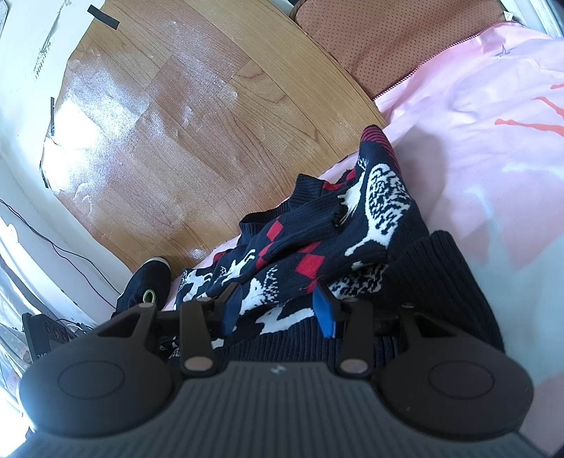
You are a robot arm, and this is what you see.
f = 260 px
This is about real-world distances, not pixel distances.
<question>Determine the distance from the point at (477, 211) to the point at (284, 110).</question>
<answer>11.7 inches</answer>
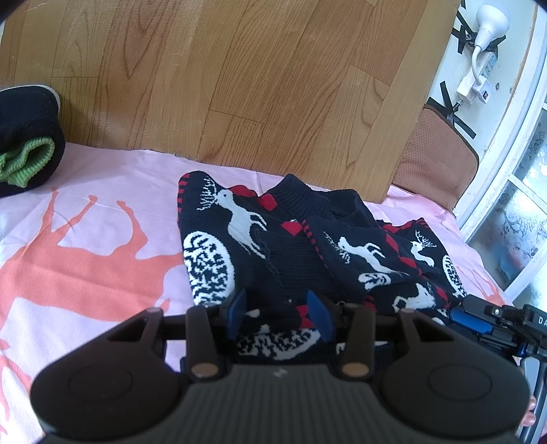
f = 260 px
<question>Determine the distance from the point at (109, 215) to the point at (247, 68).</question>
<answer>10.7 inches</answer>
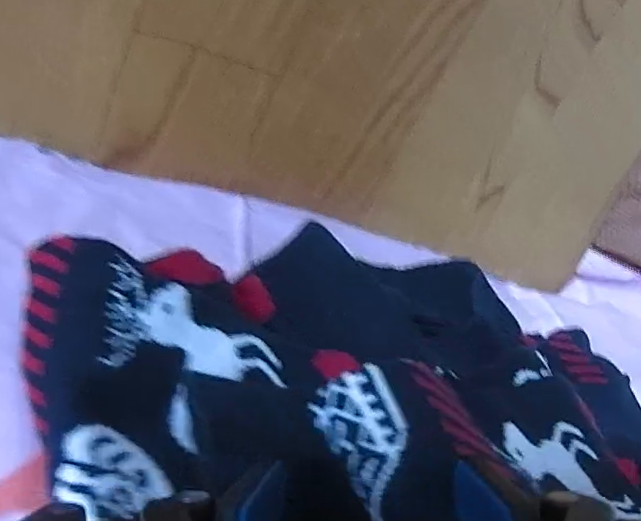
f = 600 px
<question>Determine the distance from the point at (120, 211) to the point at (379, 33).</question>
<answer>6.8 inches</answer>
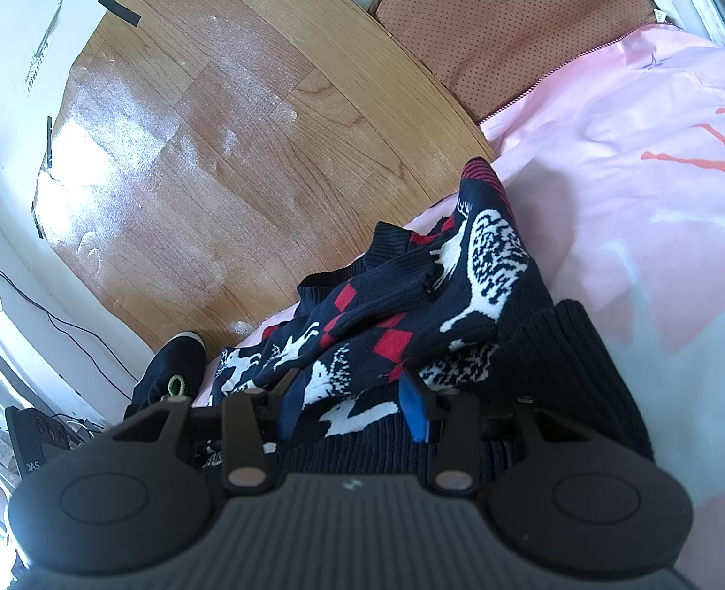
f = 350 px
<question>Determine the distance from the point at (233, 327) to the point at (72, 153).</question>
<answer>16.5 inches</answer>
